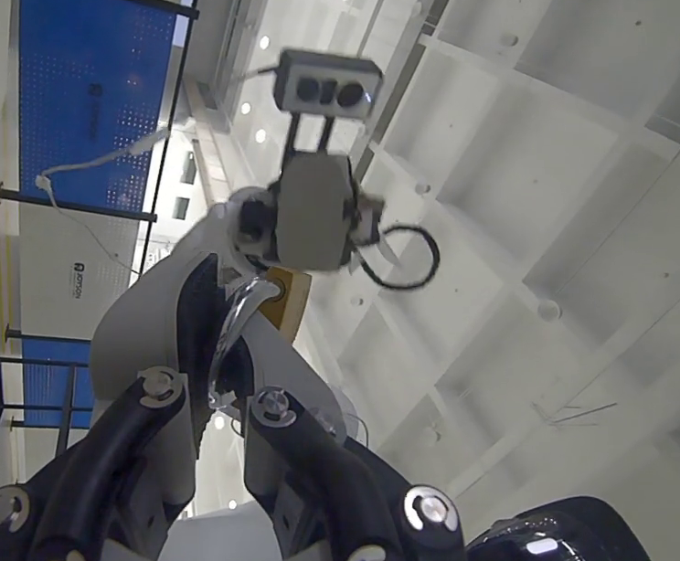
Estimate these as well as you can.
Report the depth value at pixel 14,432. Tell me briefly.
The range from the camera to pixel 14,432 is 365.0 cm.
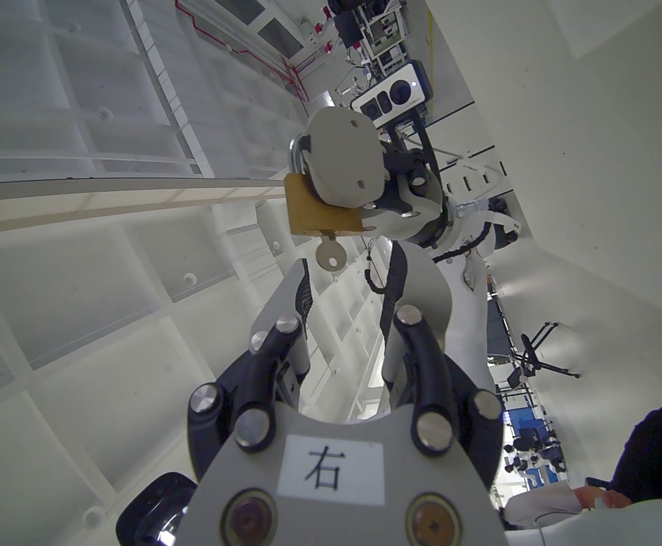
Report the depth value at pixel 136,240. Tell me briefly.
The range from the camera to pixel 136,240 is 285.3 cm.
